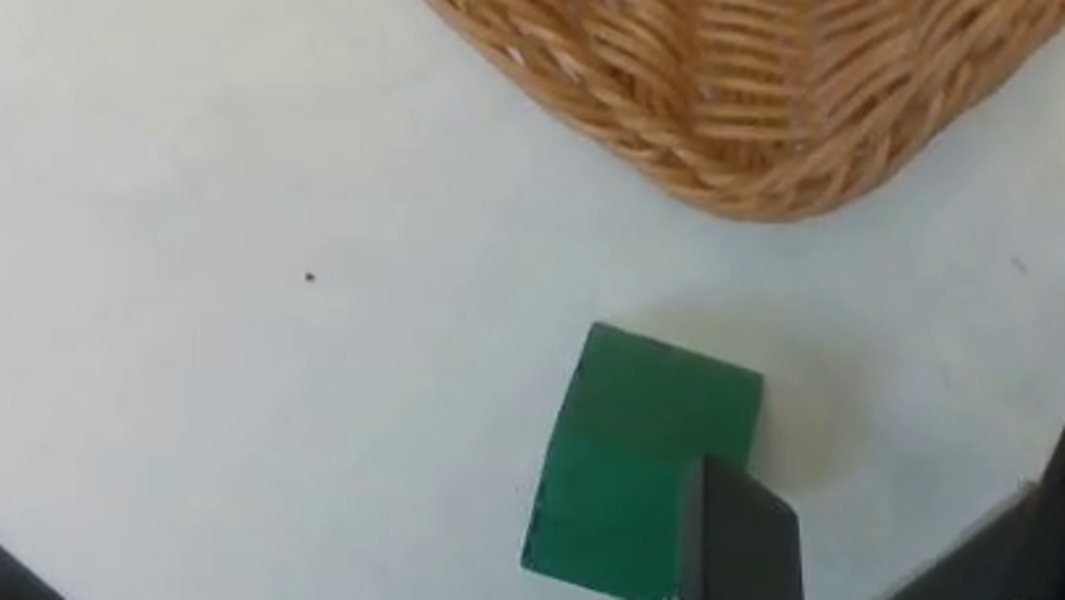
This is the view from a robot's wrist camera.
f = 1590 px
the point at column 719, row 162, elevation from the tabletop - 5.9cm.
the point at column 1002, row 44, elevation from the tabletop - 6.0cm.
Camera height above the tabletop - 35.8cm.
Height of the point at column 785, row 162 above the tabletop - 6.0cm.
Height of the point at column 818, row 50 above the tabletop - 3.5cm.
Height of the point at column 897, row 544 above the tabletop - 0.0cm.
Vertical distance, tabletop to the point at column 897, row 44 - 4.7cm.
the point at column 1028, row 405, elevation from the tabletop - 0.0cm.
